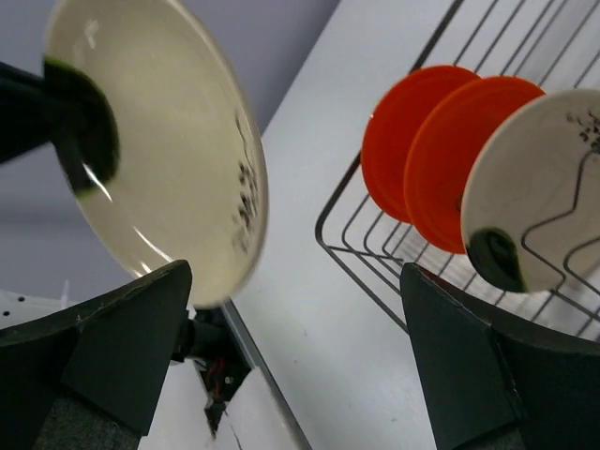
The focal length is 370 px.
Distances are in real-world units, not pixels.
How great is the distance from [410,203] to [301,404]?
31.2 cm

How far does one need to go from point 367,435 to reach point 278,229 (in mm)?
337

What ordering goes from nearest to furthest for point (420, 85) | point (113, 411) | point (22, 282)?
point (113, 411)
point (420, 85)
point (22, 282)

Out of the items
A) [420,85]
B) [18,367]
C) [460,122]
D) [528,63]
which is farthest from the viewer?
[528,63]

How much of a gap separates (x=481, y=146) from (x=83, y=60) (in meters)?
0.279

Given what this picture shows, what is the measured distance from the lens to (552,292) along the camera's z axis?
30.5cm

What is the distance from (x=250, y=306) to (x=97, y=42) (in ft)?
1.599

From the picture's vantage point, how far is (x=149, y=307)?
0.365ft

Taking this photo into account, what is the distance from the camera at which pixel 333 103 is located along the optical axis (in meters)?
0.625

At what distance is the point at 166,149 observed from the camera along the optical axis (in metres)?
0.187

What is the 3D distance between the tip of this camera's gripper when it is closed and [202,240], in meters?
0.069

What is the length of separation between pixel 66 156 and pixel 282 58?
62.9 cm

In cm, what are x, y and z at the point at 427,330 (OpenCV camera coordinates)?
(3.7, 3.4, 11.4)

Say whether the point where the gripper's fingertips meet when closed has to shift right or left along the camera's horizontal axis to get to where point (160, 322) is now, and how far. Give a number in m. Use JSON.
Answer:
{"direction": "left", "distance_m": 0.042}

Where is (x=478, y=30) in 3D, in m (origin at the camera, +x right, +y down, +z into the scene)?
(0.210, -0.237, 0.449)

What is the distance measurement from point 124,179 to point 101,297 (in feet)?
0.416

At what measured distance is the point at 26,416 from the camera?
6.5 centimetres

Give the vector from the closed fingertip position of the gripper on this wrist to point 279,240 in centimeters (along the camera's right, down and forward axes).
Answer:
(-4.1, 1.1, 46.0)

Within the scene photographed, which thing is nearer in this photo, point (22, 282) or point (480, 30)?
point (480, 30)

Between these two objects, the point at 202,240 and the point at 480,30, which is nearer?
the point at 202,240

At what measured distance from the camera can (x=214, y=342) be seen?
0.592 meters

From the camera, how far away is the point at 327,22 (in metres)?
0.761

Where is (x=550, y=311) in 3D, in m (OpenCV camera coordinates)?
(0.202, 0.074, 0.303)

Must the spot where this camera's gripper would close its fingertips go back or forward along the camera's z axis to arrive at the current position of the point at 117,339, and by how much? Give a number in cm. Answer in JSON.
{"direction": "back", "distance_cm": 5.6}

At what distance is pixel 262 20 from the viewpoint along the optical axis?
706 millimetres

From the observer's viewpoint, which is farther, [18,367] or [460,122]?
[460,122]

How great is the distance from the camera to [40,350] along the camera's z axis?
0.219 feet
